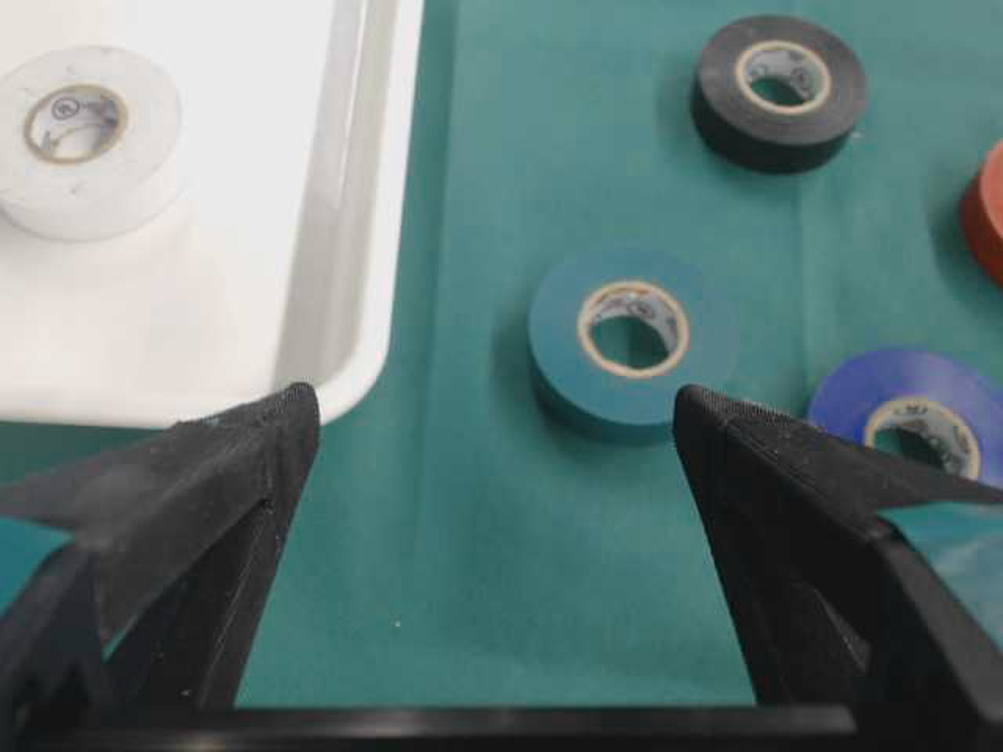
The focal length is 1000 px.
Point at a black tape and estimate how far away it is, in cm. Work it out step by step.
Position in the image: (764, 137)
Endpoints: (698, 74), (861, 115)
Span in pixels = sqrt((861 - 698)**2 + (115 - 74)**2) = 168 px
Physical span ~ 6.4 cm
Depth = focal length * physical span / span in pixels = 1000 * 6.4 / 168 = 38.1 cm
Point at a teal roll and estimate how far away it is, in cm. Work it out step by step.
Position in the image: (611, 400)
Endpoints: (530, 347), (737, 347)
Span in pixels = 737 - 530 = 207 px
Physical span ~ 6.9 cm
Depth = focal length * physical span / span in pixels = 1000 * 6.9 / 207 = 33.3 cm
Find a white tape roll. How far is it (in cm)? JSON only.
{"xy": [88, 113], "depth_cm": 36.9}
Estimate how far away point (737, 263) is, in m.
0.37
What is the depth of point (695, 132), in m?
0.40
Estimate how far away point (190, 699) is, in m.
0.12
